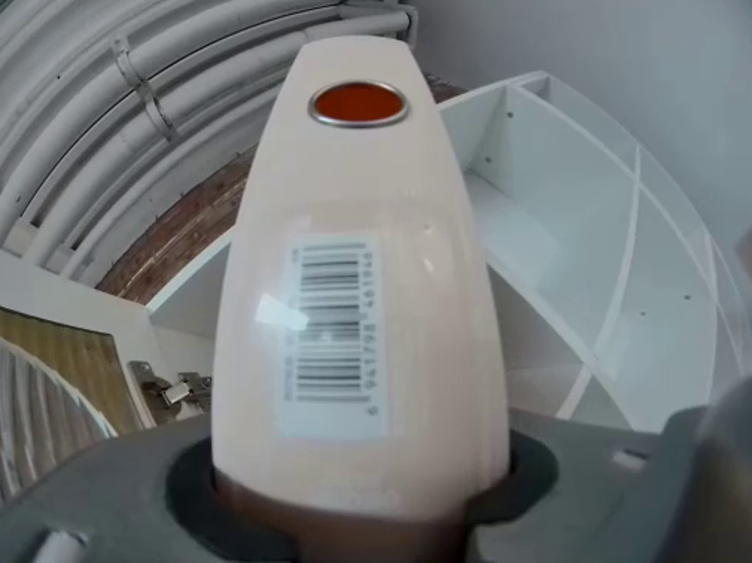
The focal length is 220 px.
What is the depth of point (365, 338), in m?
0.070
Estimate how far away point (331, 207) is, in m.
0.086
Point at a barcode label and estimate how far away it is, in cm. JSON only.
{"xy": [334, 355], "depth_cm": 6.9}
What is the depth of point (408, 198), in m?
0.086
